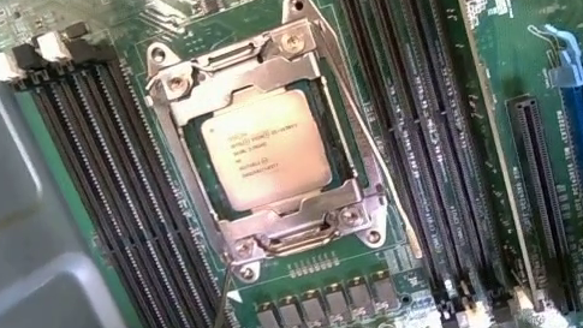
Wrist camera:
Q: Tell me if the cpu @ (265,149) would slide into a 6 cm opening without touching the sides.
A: yes
